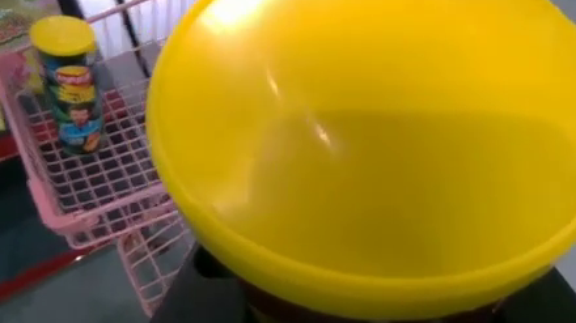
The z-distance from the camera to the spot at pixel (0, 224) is 1.084 m.
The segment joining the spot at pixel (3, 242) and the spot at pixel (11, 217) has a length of 0.061 m.
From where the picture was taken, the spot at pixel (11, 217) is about 1.091 m away.
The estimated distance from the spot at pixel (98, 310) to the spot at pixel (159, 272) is 0.170 m.
